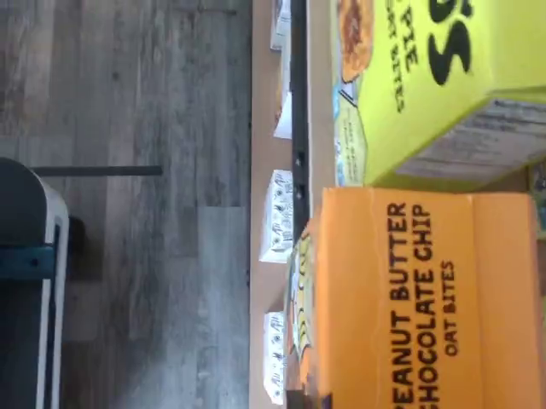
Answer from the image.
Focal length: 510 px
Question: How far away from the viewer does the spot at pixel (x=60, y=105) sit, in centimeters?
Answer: 102.3 cm

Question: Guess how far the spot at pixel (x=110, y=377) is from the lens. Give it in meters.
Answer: 0.928 m

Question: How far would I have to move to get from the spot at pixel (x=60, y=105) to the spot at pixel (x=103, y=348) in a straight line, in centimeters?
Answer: 47.9 cm

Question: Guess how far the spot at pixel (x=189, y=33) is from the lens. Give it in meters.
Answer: 1.082 m

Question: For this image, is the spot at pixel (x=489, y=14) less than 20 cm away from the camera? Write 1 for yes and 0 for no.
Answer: 1

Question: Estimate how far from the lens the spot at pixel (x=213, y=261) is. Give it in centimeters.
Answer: 99.0 cm

